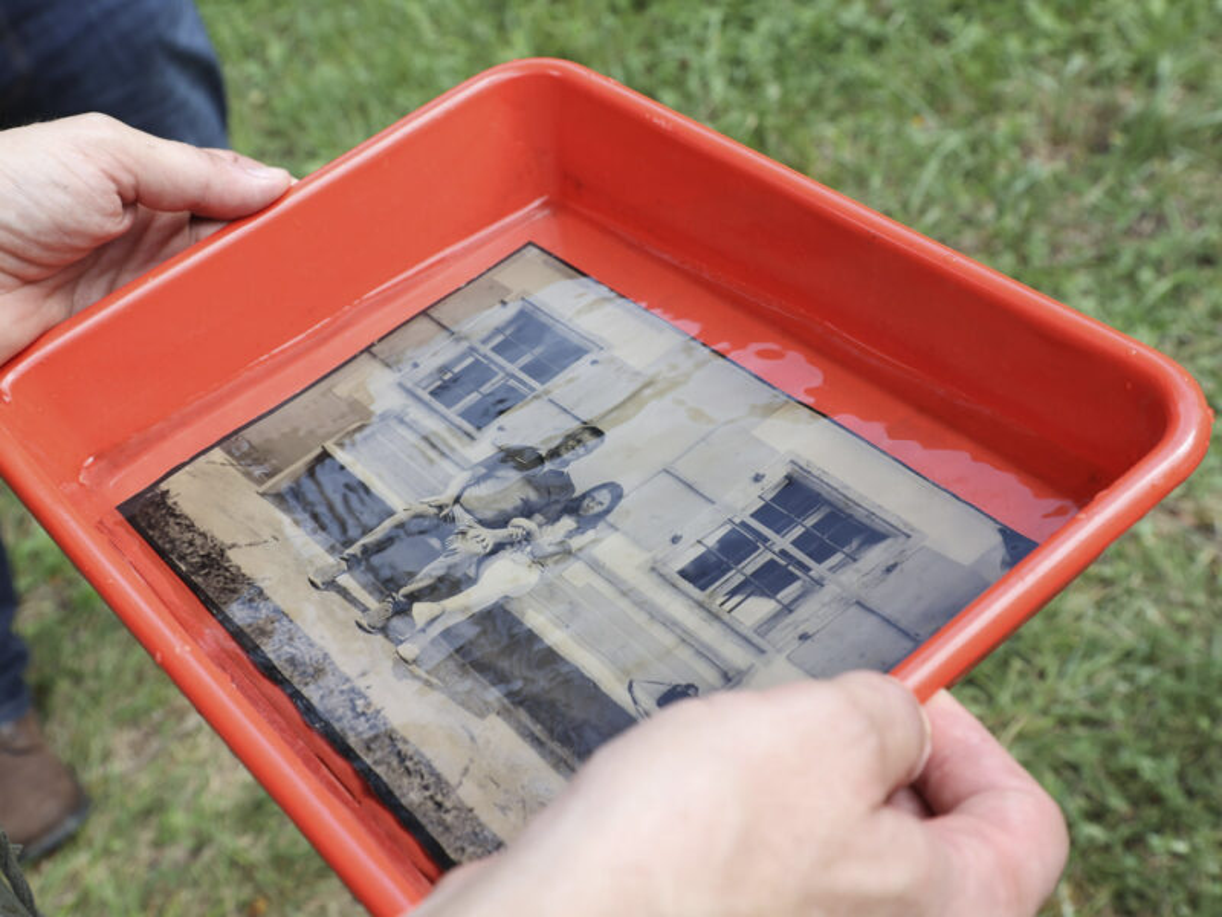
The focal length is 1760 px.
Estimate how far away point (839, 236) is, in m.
0.474
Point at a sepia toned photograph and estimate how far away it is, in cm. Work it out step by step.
Pixel: (549, 546)
Opposite edges: (164, 558), (1025, 540)
Size in pixels = √((1025 - 164)² + (558 - 540)²) = 861 px
True size ≈ 22.0 cm
Distance from the camera = focal length × true size / size in pixels = 1760 × 22.0 / 861 = 45.0 cm
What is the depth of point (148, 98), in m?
0.604
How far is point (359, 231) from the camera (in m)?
0.507
